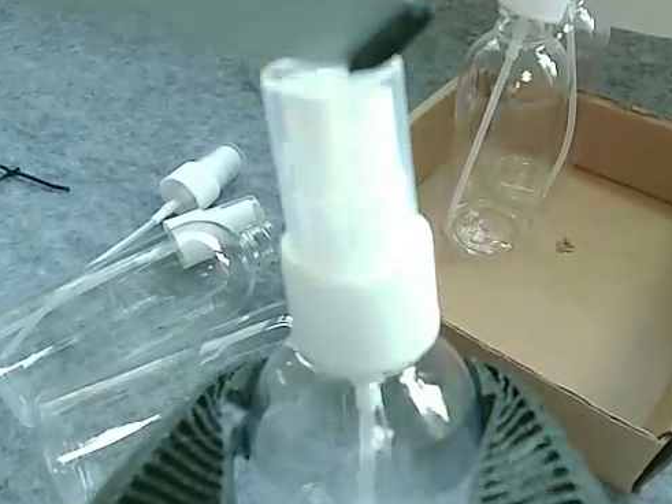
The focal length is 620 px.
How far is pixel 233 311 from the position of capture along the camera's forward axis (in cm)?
25.7

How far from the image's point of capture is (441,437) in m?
0.101

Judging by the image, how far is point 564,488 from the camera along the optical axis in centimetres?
8.3

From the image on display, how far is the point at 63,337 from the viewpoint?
25.2 cm

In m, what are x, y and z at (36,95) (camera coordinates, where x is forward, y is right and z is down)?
(0.379, -0.175, -0.092)

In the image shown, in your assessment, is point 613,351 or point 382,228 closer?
point 382,228

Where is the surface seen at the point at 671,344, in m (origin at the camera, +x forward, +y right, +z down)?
(0.232, 0.130, 0.036)

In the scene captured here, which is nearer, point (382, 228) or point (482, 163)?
point (382, 228)

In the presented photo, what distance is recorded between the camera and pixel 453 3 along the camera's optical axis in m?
0.445

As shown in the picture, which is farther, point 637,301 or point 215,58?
point 215,58

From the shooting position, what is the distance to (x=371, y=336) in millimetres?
90

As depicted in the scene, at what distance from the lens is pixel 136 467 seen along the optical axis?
90mm

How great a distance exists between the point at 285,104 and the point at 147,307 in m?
0.204

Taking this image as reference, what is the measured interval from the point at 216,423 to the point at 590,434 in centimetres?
13.2

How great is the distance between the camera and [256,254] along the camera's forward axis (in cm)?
27.9

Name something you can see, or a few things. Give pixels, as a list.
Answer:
- clear bottle [357, 432]

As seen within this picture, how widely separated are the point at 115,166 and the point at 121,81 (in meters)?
0.084

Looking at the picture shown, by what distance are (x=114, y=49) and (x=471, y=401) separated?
38.3 centimetres
